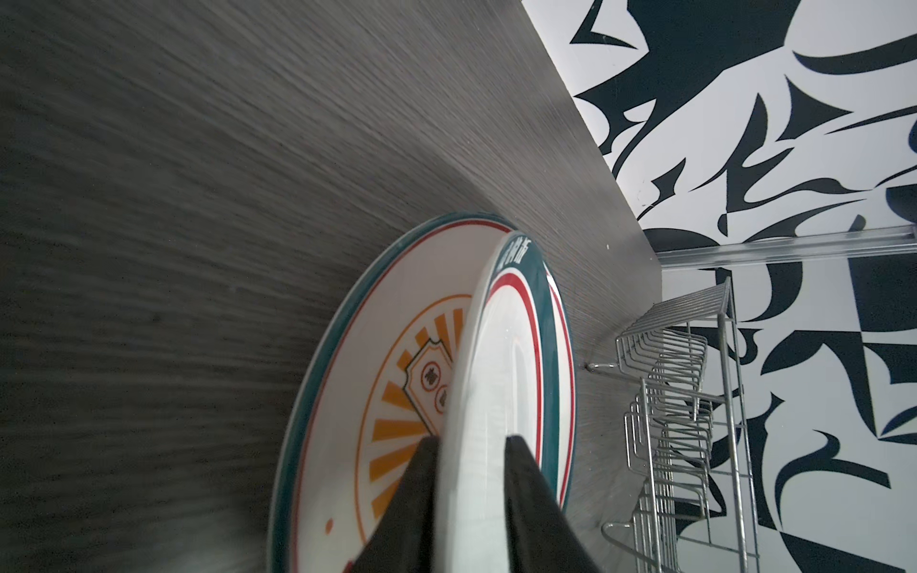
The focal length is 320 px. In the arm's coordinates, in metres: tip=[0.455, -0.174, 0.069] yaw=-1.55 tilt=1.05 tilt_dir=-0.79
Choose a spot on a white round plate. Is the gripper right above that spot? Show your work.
White round plate: at (370, 400)
Spot straight below the gripper: (378, 433)
Gap right in the image ≈ -0.005 m
Gap up in the image ≈ 0.012 m
Image right, in the arm's axes = (cos(yaw), sin(yaw)) = (cos(-1.55), sin(-1.55)) = (0.021, -1.000)
Image up, in the arm's axes = (-sin(yaw), cos(yaw)) = (1.000, 0.021)
Move = gap right × image right + gap up × image up = -0.005 × (0.021, -1.000) + 0.012 × (1.000, 0.021) = (0.012, 0.005) m
Goal = tip + move = (0.455, -0.174) + (0.012, 0.005) = (0.467, -0.169) m
Length of the move = √(0.012² + 0.005²) = 0.013 m
Lined up (within 0.02 m)? 0.013 < 0.02, so yes
